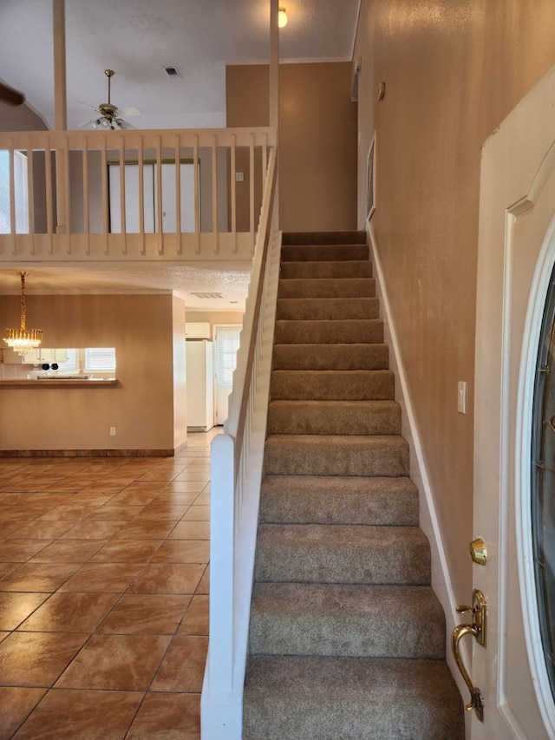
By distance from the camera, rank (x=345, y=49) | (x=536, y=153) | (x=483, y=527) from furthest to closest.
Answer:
(x=345, y=49), (x=483, y=527), (x=536, y=153)

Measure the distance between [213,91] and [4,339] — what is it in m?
4.46

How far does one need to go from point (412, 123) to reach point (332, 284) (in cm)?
166

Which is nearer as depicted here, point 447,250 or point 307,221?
point 447,250

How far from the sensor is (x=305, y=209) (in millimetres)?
6453

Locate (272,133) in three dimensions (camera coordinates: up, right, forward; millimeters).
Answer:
(2036, -41, 4102)

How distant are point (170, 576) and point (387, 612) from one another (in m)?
1.61

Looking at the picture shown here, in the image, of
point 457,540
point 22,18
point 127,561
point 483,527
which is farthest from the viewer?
point 22,18

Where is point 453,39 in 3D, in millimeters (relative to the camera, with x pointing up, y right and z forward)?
(1227, 652, 1771)

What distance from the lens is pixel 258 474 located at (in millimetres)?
2393

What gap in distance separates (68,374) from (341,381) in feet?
19.6

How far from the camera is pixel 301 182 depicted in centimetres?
642

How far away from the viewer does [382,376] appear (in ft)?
10.4

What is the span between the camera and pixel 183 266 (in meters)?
4.33

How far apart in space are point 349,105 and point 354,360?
4.53 m

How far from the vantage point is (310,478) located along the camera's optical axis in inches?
103

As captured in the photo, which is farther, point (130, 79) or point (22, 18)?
point (130, 79)

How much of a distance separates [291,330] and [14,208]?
8.32ft

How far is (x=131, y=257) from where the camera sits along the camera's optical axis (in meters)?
4.16

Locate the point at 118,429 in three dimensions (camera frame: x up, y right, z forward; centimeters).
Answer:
(-84, -223, 669)

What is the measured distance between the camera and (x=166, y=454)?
6.71 m

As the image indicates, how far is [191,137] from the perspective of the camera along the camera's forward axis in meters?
4.07

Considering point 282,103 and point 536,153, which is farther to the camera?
point 282,103
